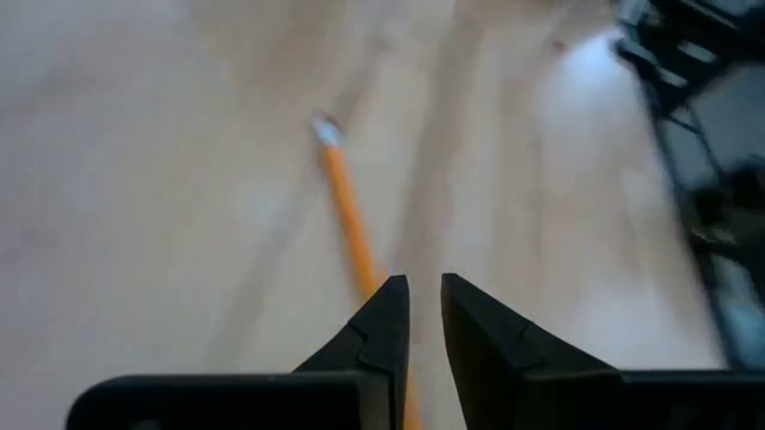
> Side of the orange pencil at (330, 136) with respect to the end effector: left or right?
Left
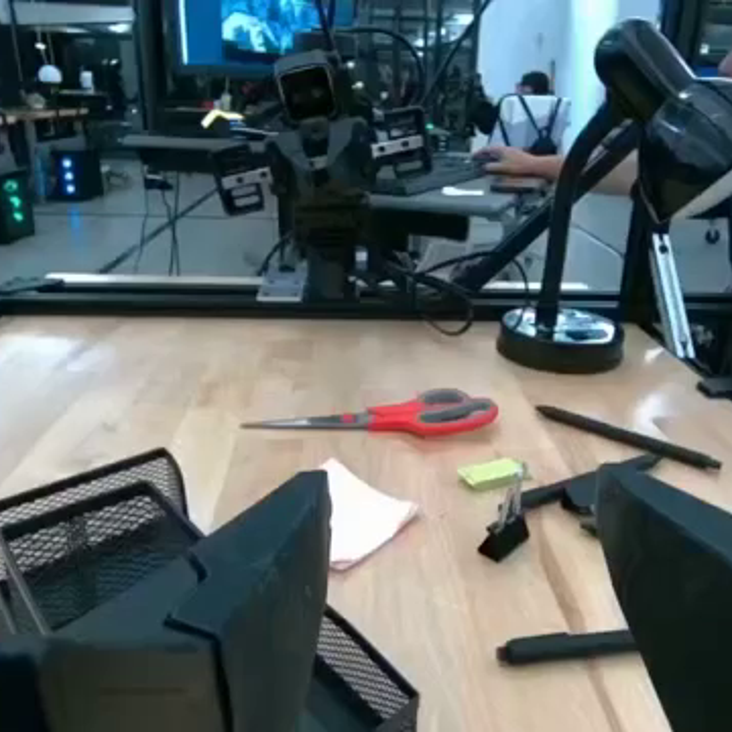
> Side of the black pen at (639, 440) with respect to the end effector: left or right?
Right
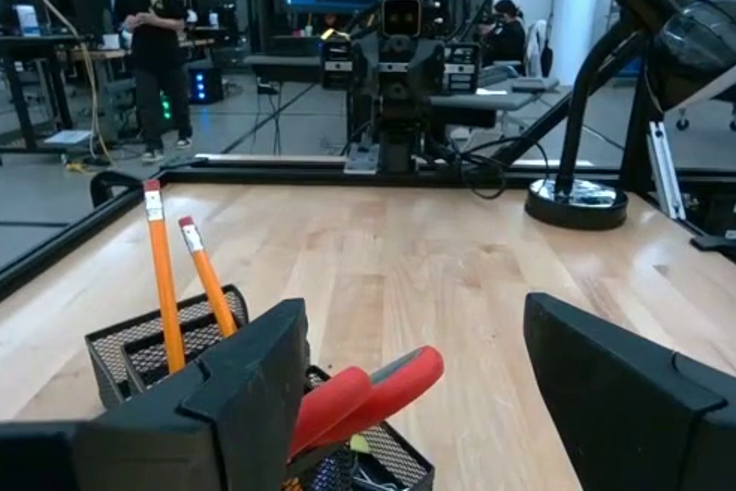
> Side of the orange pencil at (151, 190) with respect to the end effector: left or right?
Left
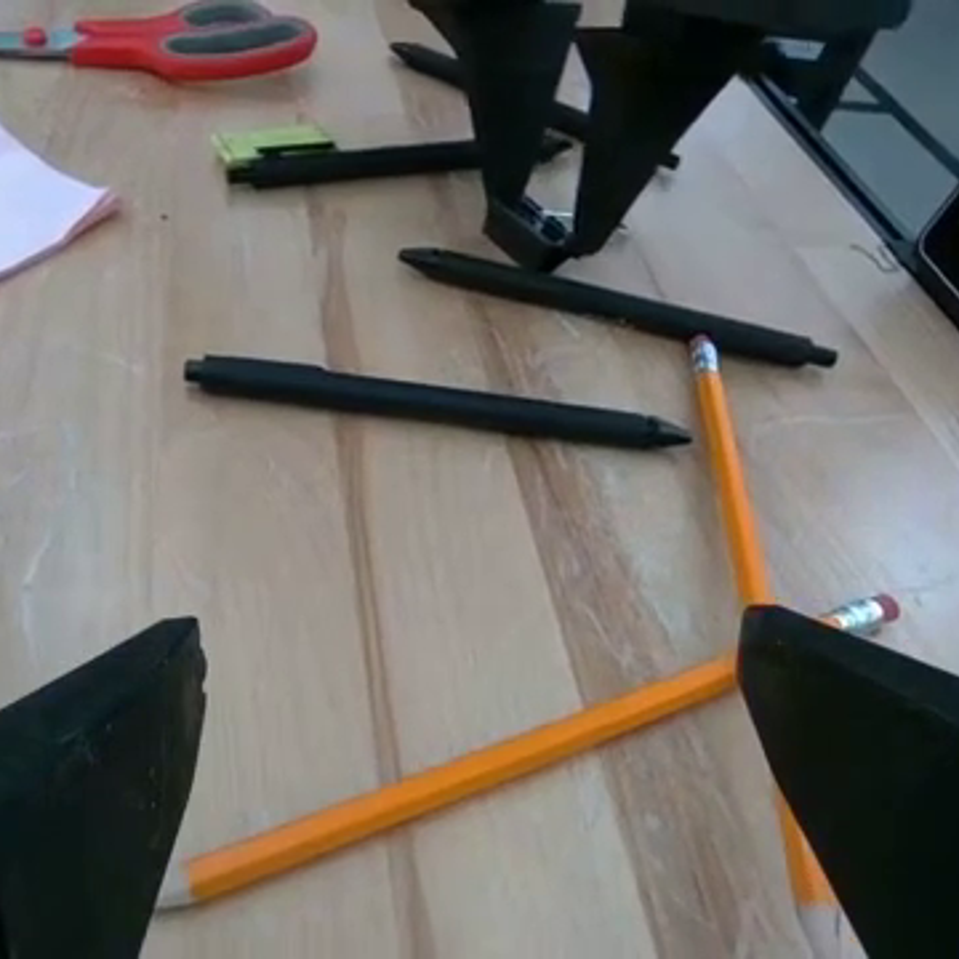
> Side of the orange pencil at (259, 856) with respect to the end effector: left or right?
Left
